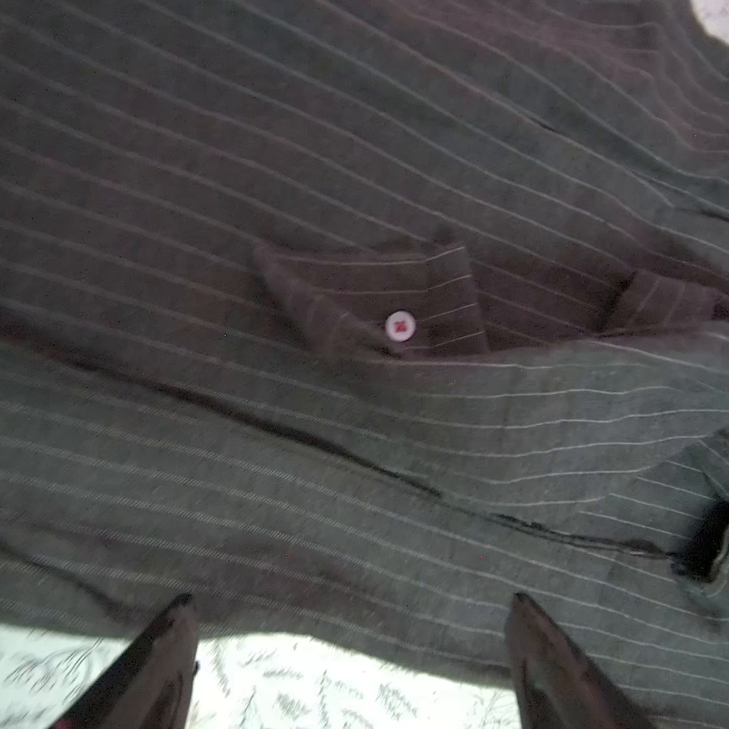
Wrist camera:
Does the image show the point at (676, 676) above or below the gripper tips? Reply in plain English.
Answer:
The point at (676, 676) appears below the gripper tips in the image.
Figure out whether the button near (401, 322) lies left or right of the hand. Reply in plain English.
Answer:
In this image, the button near (401, 322) sits on the gripper's right.
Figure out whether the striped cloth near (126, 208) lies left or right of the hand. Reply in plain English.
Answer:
In this image, the striped cloth near (126, 208) sits on the gripper's left.
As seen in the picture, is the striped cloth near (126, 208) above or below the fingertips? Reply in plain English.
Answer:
The striped cloth near (126, 208) appears above the fingertips in the picture.
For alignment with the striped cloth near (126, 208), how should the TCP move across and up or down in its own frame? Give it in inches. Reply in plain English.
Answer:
To center the striped cloth near (126, 208) on the tool axis, the gripper moves 3.2 inches to the left and 2.9 inches up.
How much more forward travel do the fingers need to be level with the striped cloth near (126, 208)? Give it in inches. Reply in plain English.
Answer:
For the fingertips to be even with the striped cloth near (126, 208), the arm must advance 4.0 inches.
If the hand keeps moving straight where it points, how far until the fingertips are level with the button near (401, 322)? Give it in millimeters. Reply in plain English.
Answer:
Moving straight along its axis, the tool tip reaches the level of the button near (401, 322) after 100 millimeters.
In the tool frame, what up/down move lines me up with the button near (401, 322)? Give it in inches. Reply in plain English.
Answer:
The gripper's vertical error to the button near (401, 322), expressed in its own frame, is 1.3 inches up.
